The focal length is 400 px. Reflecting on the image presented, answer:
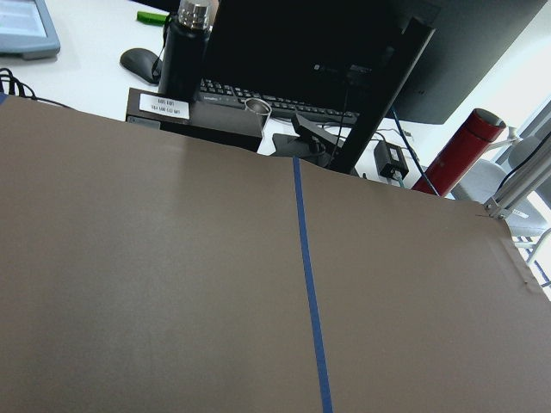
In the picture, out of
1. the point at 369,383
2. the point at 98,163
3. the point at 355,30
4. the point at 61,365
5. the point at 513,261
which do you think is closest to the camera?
the point at 61,365

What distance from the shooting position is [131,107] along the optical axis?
1.937 feet

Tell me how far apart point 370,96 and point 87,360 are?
51.7 cm

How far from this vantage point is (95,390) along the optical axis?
0.31 metres

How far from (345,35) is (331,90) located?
0.10 m

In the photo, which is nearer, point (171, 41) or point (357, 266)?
point (357, 266)

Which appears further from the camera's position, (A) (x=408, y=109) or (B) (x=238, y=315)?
(A) (x=408, y=109)

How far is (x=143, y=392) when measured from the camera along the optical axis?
1.054ft

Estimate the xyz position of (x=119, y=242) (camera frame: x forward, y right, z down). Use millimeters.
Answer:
(408, -161, 38)

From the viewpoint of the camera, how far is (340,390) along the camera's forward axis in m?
0.38

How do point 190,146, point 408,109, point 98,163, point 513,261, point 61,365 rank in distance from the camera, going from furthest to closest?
point 408,109
point 513,261
point 190,146
point 98,163
point 61,365

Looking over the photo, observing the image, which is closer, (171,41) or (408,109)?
(171,41)

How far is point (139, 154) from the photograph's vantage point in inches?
19.92

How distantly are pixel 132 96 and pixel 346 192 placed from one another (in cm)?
36.0

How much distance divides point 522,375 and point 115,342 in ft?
1.52

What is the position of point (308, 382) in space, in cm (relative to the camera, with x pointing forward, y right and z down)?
(37.6, 3.1, 16.8)

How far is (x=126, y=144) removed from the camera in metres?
0.51

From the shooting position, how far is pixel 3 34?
688 mm

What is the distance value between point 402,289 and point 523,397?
17.6cm

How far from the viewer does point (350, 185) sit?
0.62m

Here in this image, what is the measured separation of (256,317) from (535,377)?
36.0cm

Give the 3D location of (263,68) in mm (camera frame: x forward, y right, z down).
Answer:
(616, -18, -212)

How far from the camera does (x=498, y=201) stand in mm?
702
